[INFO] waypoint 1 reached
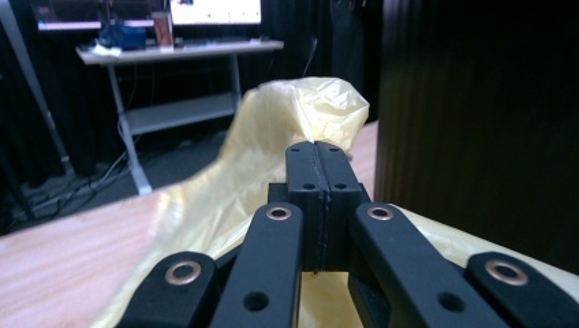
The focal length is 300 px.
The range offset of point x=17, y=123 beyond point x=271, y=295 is 1.6 m.
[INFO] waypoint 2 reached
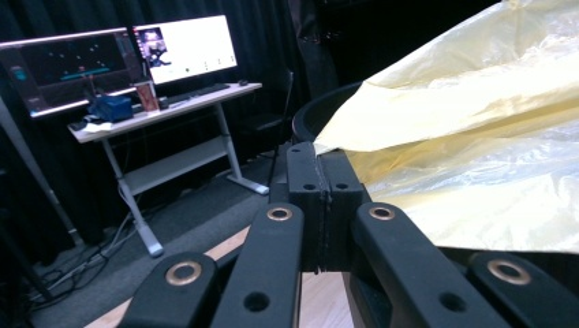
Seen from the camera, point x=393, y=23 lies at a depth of 1.2 m.
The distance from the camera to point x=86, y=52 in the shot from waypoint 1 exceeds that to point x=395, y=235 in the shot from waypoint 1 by 1.2 m.
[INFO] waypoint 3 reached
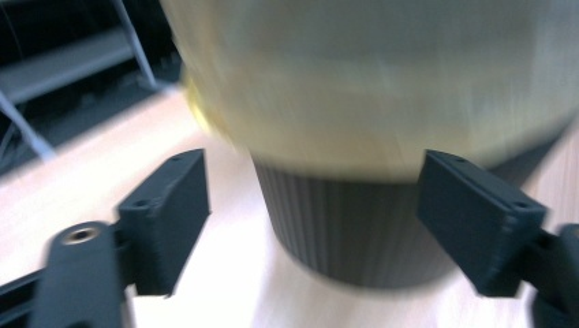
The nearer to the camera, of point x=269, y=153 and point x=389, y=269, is point x=269, y=153.
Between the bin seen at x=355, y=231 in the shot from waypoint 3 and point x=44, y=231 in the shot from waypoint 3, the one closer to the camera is the bin seen at x=355, y=231 in the shot from waypoint 3.
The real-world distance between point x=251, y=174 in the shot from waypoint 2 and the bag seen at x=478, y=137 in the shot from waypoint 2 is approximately 2.3 m.
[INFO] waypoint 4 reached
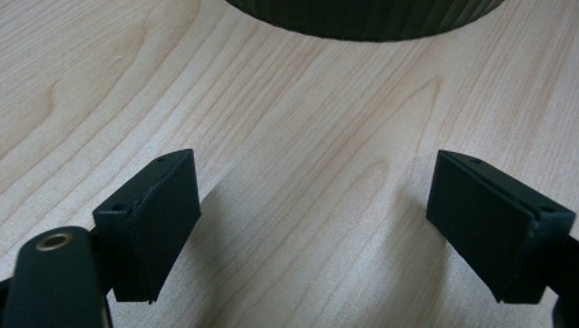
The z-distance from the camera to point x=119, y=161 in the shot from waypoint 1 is 1.9 m.
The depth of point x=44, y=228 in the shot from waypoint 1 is 0.4 m.
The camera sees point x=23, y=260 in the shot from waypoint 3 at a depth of 0.3 m.
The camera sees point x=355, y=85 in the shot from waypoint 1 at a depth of 1.5 m.
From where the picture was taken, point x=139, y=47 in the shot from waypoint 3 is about 1.9 m away.
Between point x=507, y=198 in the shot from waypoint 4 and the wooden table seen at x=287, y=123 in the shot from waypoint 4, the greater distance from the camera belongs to the wooden table seen at x=287, y=123 in the shot from waypoint 4.
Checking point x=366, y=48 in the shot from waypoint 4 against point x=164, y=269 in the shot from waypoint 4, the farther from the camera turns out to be point x=366, y=48 in the shot from waypoint 4.
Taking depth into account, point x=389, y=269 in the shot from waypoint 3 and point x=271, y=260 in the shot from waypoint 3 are 0.1 m apart.
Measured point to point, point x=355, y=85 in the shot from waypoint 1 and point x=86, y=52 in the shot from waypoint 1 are 1.3 m apart.
